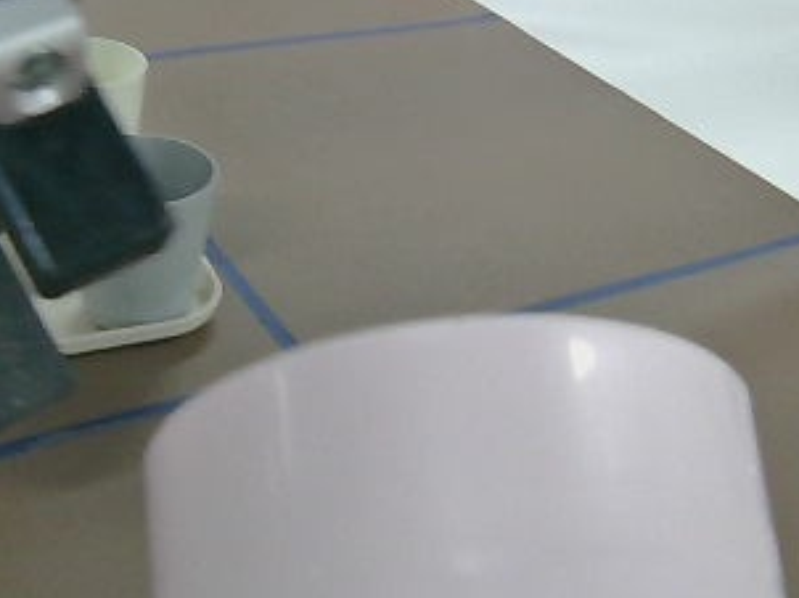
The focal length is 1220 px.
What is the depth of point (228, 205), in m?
0.757
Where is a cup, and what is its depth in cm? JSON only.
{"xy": [466, 570], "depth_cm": 10.9}
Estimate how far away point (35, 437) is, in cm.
55.1
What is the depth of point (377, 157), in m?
0.835
